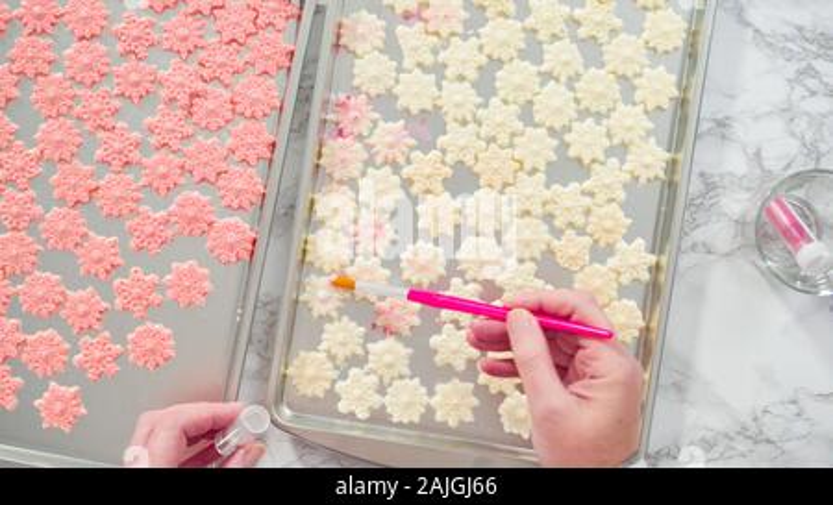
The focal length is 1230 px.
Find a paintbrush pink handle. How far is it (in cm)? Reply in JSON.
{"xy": [502, 313], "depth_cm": 87.4}
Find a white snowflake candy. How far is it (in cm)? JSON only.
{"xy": [632, 261], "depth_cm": 91.5}
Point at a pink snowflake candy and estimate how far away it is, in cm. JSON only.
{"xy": [60, 407], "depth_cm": 91.8}
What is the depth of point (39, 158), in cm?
93.5
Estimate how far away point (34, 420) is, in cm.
92.1
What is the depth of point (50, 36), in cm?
94.6
